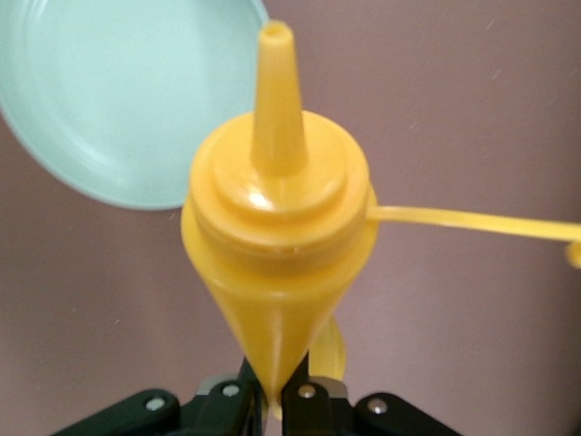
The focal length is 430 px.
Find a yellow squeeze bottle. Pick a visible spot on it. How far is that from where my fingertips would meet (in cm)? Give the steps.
Where the fingertips would meet: pixel (282, 360), depth ~ 16.4 cm
Yellow squeeze bottle: pixel (279, 236), depth ~ 10.1 cm
Forward = object depth - fingertip depth = 10.1 - 16.4 = -6.3 cm
Right of the fingertips ~ 0.4 cm
Down from the fingertips ~ -5.2 cm
Total distance = sqrt(forward**2 + right**2 + down**2) = sqrt((-6.3)**2 + 0.4**2 + (-5.2)**2) = 8.2 cm
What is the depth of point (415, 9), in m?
0.31
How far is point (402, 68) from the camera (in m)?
0.32
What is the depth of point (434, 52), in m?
0.32
